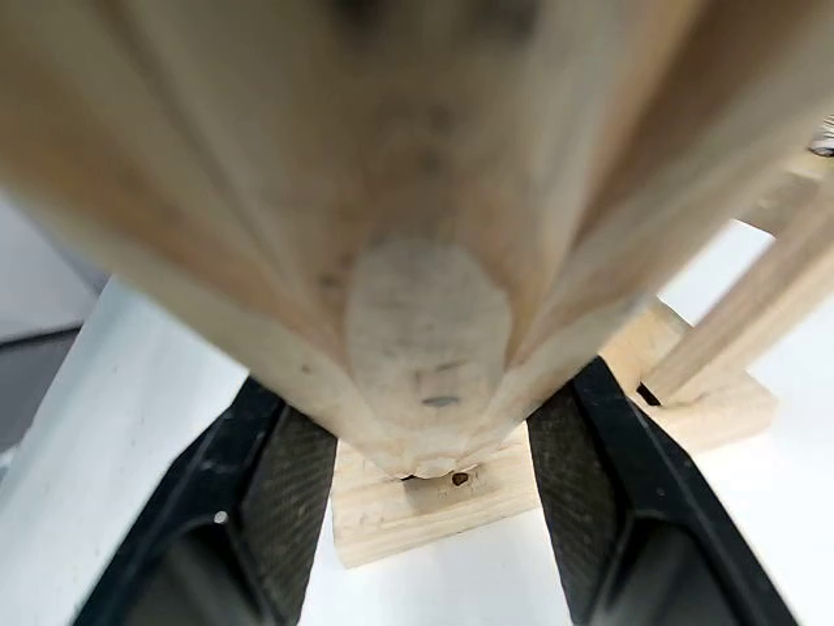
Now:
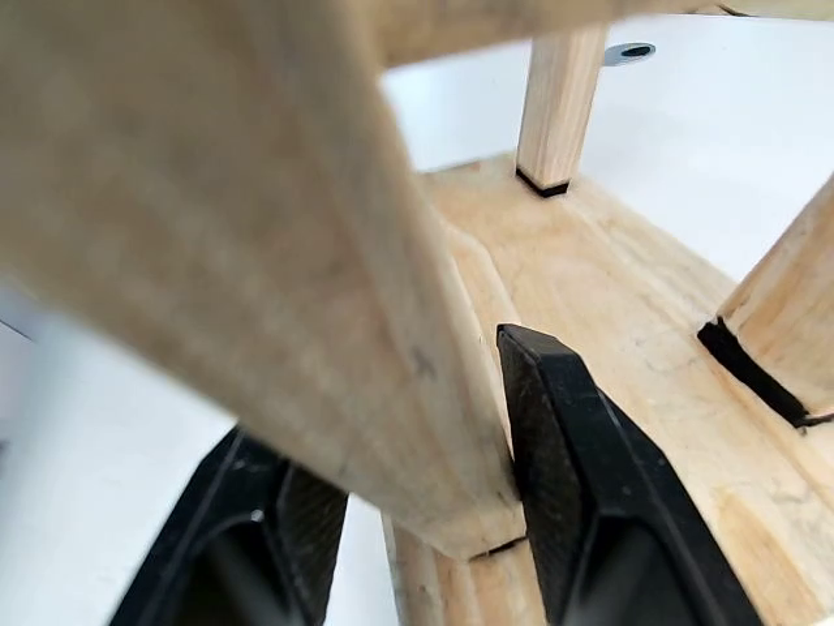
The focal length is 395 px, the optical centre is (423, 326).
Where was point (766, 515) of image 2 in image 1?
out of view
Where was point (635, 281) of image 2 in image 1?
hidden
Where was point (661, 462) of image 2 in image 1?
on the gripper
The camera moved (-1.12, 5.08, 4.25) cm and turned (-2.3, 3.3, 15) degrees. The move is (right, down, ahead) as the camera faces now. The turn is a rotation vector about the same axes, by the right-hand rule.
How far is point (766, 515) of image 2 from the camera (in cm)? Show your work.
Same point in image 1: out of view, so can't triangulate
Depth by eye ≈ 10.9 cm
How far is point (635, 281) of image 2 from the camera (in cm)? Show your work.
Same point in image 1: hidden, so can't triangulate
Depth by eye ≈ 17.6 cm
